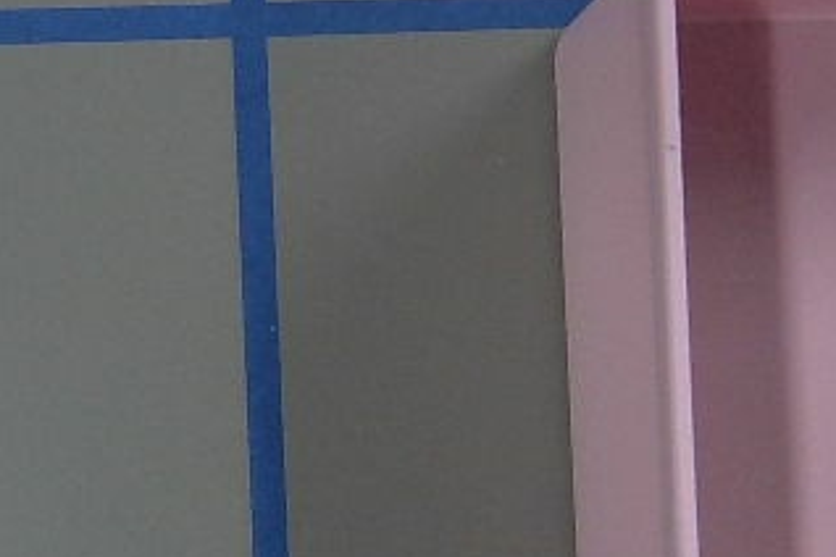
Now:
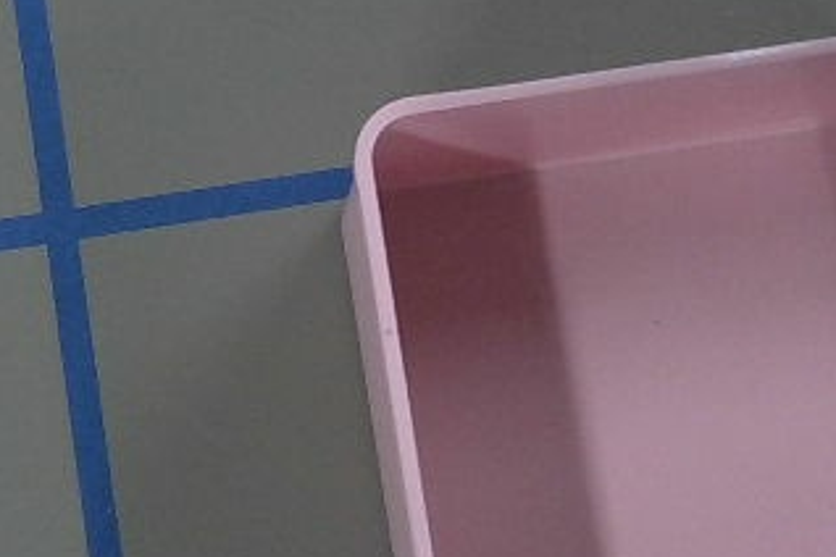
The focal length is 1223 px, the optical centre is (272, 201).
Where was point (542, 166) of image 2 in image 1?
[778, 18]
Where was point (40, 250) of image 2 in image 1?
[224, 44]
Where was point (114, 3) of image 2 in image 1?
out of view
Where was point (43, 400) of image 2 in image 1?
[212, 205]
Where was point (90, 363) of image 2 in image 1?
[266, 172]
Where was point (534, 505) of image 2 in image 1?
[723, 379]
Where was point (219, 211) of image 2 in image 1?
[421, 24]
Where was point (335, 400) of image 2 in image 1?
[523, 243]
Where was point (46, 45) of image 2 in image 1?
out of view
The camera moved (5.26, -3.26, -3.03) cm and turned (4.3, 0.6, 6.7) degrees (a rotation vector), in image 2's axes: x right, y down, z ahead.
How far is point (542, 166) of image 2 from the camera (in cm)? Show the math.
In image 1: (778, 18)
Lens distortion: small
Corrected for the turn = (778, 18) rotated by (-4.3, -0.6, -6.7) degrees = (739, 55)
Parallax in x = 739 - 542 = 197 px
Pixels from centre = 739 - 272 = 467 px
Depth = (focal length · move right - pixels from centre · move ahead) / parallax = (1223 · 5.26 - 467 · (-3.03)) / 197 = (6432.98 - (-1415.01)) / 197 = 7847.99 / 197 = 39.8 cm
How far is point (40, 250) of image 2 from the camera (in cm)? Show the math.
In image 1: (224, 44)
Lens distortion: small
Corrected for the turn = (224, 44) rotated by (-4.3, -0.6, -6.7) degrees = (199, 144)
Parallax in x = 199 - 40 = 159 px
Pixels from centre = 199 - 272 = -73 px
Depth = (focal length · move right - pixels from centre · move ahead) / parallax = (1223 · 5.26 - (-73) · (-3.03)) / 159 = (6432.98 - 221.19) / 159 = 6211.79 / 159 = 39.1 cm
